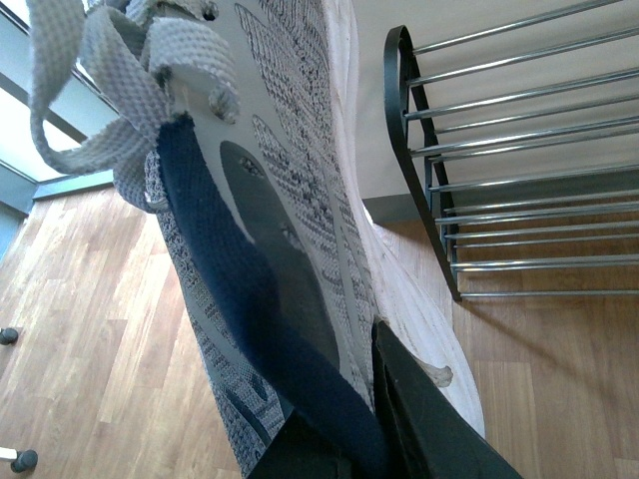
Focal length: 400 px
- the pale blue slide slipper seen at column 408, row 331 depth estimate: No pale blue slide slipper visible.
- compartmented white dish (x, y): Compartmented white dish not visible.
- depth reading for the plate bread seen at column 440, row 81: Not in frame.
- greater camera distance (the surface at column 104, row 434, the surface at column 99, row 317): The surface at column 99, row 317.
